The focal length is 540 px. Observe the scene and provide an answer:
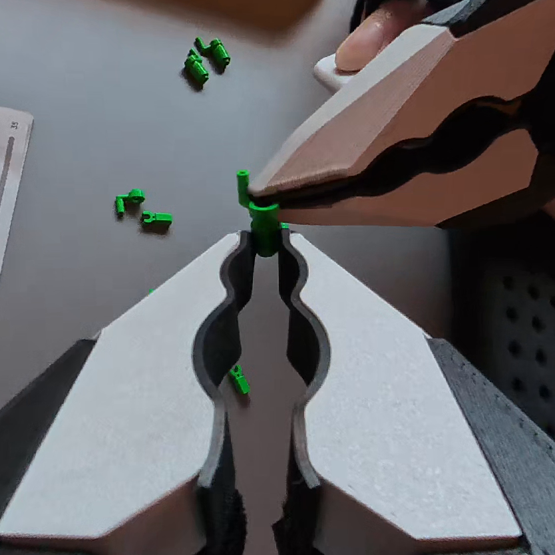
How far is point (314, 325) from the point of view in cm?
9.9

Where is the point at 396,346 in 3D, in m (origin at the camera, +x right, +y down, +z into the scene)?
(0.021, 0.012, 0.094)

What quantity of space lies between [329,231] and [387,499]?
0.820 feet

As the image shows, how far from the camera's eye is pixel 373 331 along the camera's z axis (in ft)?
0.32

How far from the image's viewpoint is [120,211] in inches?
10.05

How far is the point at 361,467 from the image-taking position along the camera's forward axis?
0.236 ft

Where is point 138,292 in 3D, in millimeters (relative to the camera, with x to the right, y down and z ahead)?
(-64, 7, 247)

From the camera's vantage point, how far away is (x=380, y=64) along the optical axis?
0.14 m

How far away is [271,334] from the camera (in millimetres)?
271

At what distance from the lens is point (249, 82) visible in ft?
1.06

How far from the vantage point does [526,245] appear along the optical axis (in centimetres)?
35.6

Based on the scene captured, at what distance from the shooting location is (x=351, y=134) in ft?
0.46

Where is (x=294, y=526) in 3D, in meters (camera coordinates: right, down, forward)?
(0.008, 0.112, 0.239)
